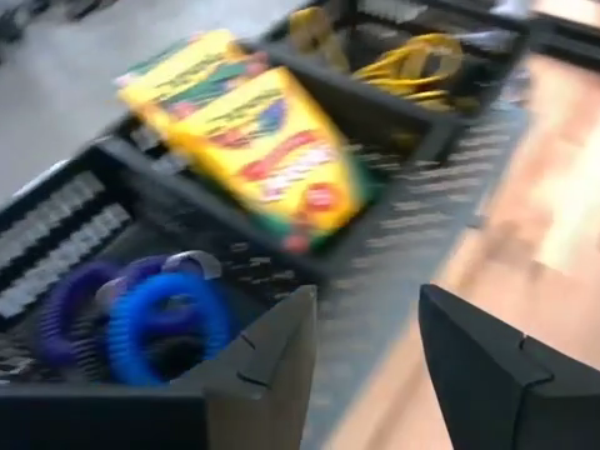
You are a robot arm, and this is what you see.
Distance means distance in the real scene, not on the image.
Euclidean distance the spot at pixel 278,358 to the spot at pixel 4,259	19.4 cm
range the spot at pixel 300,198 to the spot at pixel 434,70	14.3 cm
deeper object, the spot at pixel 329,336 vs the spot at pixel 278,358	the spot at pixel 329,336
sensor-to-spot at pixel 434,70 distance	27.6 cm
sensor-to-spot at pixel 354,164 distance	23.9 cm
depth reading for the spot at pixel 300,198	22.1 cm
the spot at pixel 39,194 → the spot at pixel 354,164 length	16.4 cm
